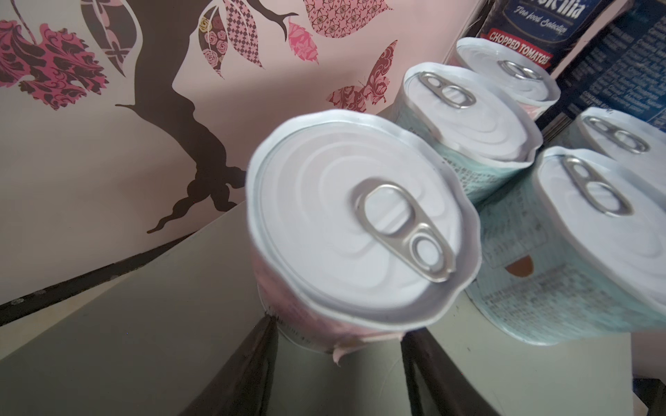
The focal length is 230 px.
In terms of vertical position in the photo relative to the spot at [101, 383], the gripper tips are further up.
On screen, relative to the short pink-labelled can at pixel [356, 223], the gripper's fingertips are lower.
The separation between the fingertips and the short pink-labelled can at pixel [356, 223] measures 5 cm.
